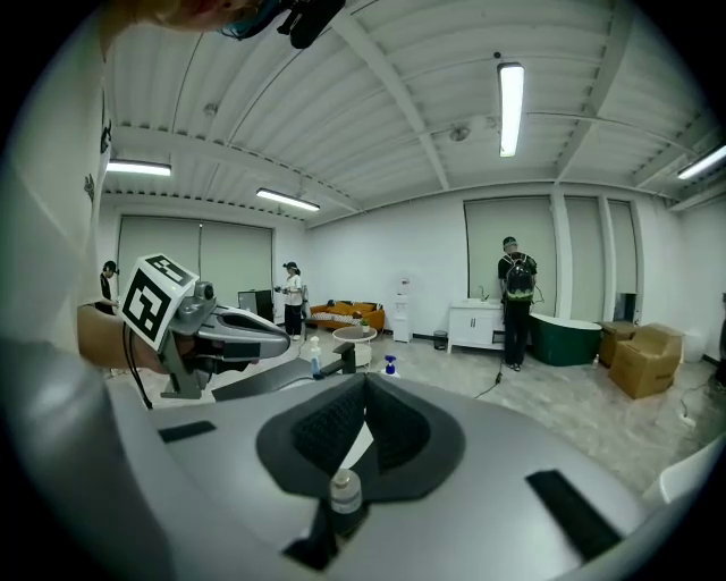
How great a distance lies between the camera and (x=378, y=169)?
2.488 m

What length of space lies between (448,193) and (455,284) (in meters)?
1.738

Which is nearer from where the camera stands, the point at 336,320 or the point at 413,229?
the point at 413,229

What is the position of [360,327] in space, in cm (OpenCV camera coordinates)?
(-8.7, 58.7, 270.2)

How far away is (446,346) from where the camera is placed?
9.121 feet

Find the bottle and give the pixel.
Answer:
(344, 491)

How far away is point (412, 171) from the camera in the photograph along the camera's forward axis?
2.527m

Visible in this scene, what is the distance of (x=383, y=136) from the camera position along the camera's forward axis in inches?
67.78

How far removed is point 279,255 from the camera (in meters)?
4.385

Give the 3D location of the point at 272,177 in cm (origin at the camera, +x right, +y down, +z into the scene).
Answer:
(-140.9, -172.2, 213.5)

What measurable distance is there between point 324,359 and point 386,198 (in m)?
3.331

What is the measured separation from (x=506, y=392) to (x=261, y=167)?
421.0 centimetres

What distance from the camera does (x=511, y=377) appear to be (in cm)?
162.1

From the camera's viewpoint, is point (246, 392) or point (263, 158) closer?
point (246, 392)

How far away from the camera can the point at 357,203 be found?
12.155 ft

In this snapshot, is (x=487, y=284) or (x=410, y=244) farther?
(x=410, y=244)

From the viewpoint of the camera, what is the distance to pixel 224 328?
6.15 inches

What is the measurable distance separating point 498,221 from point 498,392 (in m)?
2.712
